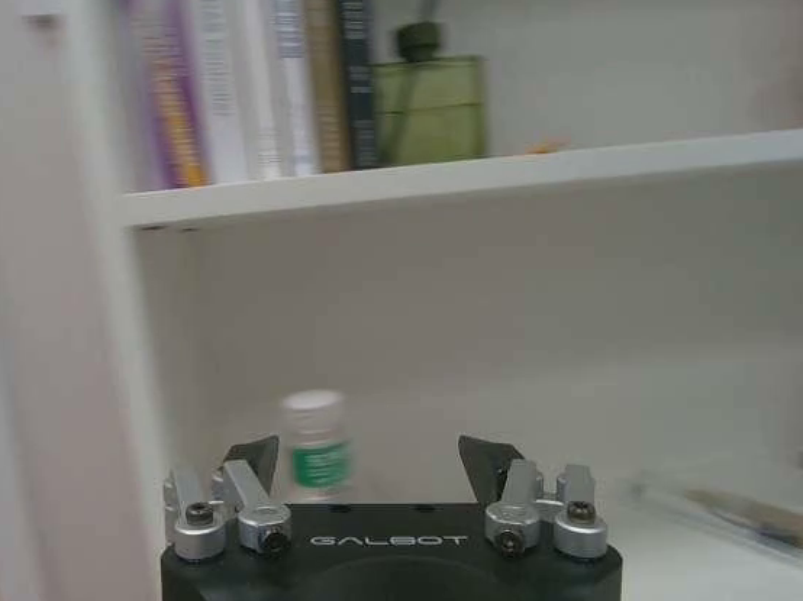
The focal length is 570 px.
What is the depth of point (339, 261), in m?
0.536
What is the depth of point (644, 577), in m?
0.442
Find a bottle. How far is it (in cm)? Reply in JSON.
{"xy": [318, 442], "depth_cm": 34.5}
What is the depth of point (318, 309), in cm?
54.1
